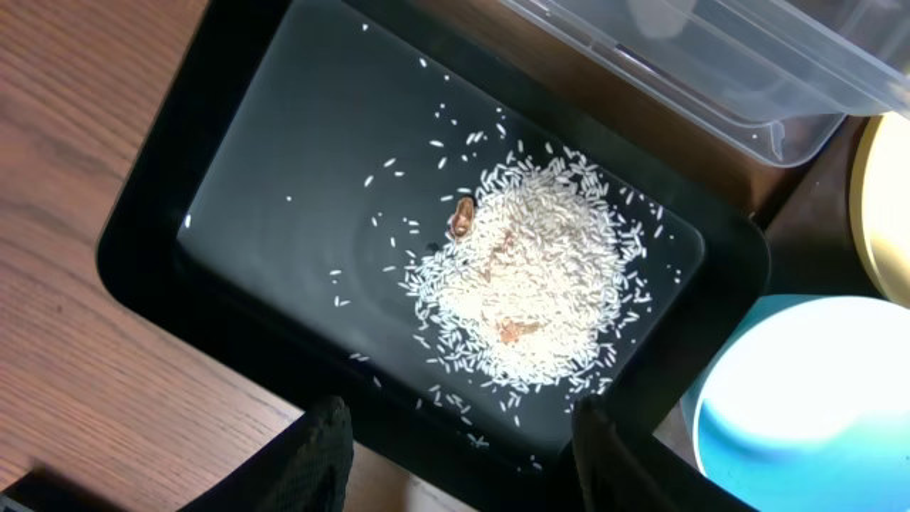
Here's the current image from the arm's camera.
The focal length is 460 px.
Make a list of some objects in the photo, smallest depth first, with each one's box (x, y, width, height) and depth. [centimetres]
- clear plastic container: [503, 0, 407, 166]; 17.0 cm
- yellow bowl: [849, 112, 61, 195]; 22.8 cm
- black tray: [98, 0, 670, 509]; 24.1 cm
- brown dried piece: [449, 196, 26, 43]; 24.2 cm
- white rice pile: [404, 151, 237, 242]; 24.3 cm
- brown dried piece: [499, 319, 41, 25]; 24.9 cm

